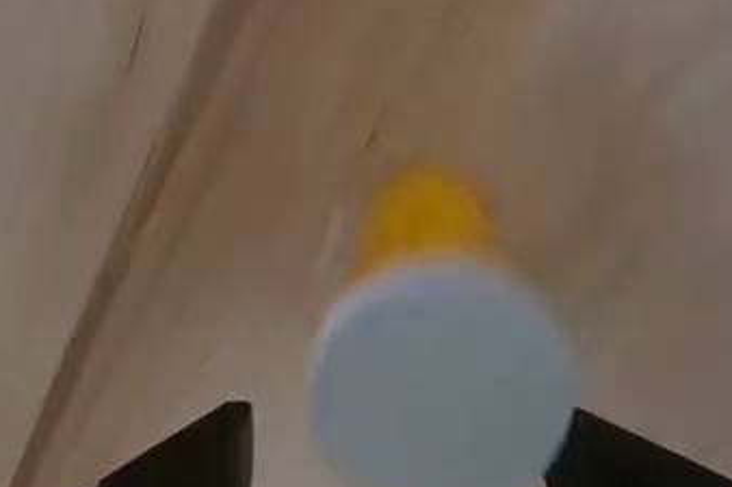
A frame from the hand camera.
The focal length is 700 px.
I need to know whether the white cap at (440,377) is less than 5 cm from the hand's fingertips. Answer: yes
